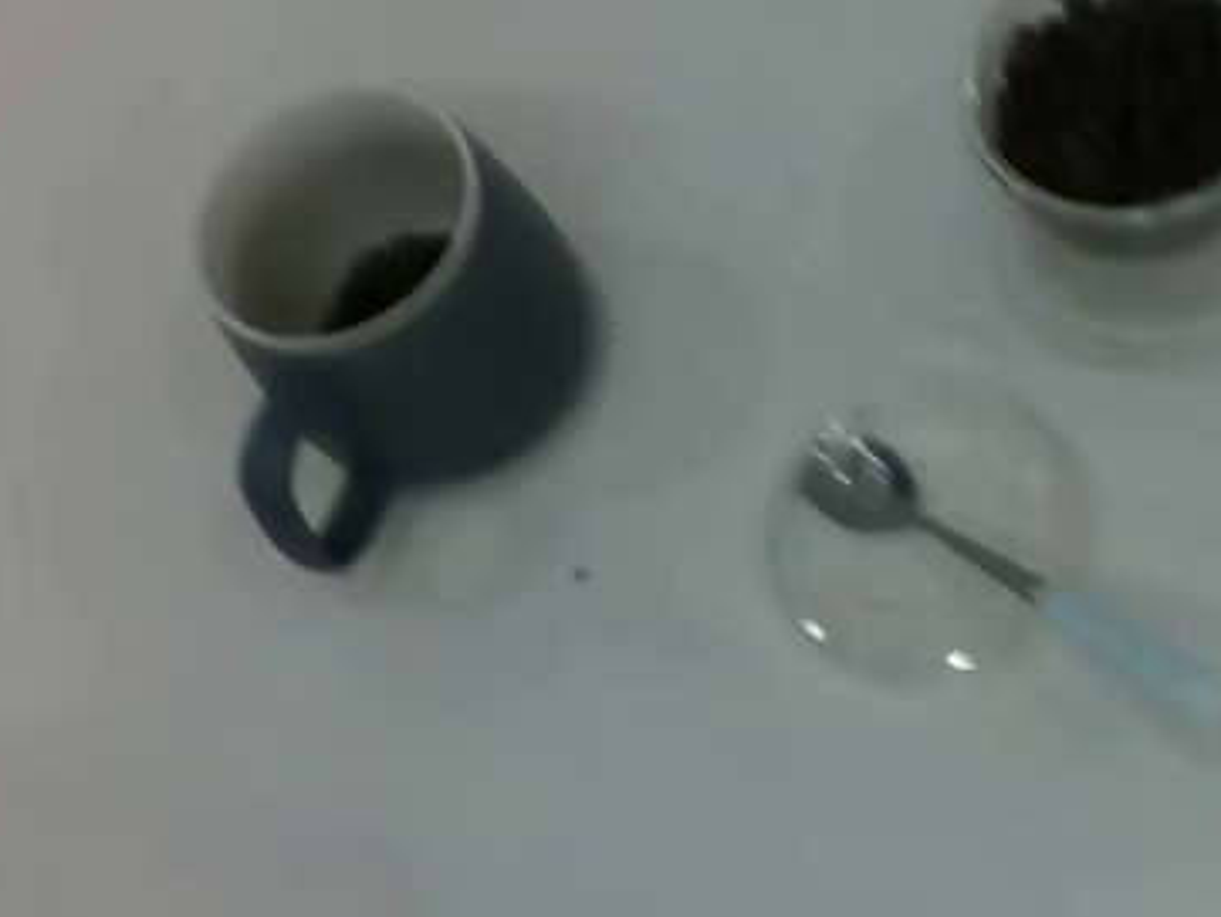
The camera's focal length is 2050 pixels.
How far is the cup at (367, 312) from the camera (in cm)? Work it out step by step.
Physical span ~ 10.6 cm
Edge pixels: (255, 135), (471, 475)
Apparent span = sqrt((471 - 255)**2 + (475 - 135)**2) = 403 px
Distance from the camera = focal length * physical span / apparent span = 2050 * 10.6 / 403 = 53.9 cm
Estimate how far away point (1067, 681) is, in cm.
53.0
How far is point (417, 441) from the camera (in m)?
0.552
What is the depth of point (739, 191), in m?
0.604
